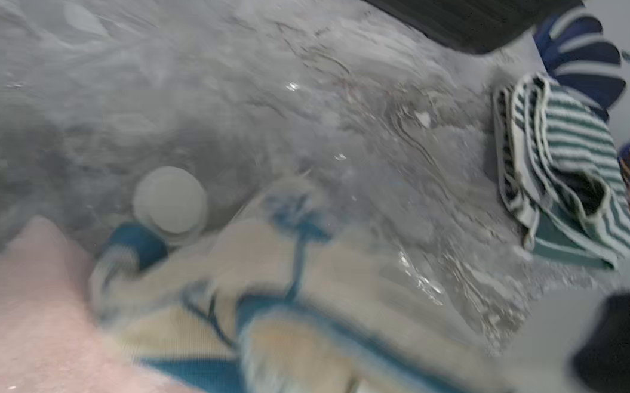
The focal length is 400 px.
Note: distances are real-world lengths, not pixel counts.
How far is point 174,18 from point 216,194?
5.79 inches

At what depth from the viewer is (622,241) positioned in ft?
1.827

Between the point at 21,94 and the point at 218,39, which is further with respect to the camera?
the point at 218,39

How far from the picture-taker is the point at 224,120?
1.070ft

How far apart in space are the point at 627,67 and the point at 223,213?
634 millimetres

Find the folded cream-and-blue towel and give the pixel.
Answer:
(282, 287)

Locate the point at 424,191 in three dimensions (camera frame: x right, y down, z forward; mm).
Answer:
(105, -5, 443)

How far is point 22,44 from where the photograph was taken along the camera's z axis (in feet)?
0.804

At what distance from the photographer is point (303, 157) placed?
363mm

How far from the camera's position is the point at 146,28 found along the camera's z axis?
30.6 centimetres

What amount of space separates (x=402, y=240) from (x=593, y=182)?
0.262 meters

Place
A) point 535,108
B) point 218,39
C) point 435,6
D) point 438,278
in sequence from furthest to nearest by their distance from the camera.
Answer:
point 535,108
point 435,6
point 438,278
point 218,39

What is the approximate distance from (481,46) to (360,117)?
203 mm

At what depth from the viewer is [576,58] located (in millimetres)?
704

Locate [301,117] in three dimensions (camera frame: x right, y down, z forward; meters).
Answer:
(-0.016, -0.069, 0.376)

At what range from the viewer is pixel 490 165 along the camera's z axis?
0.524 metres

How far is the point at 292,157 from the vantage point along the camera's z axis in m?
0.357

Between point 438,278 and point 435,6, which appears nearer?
point 438,278
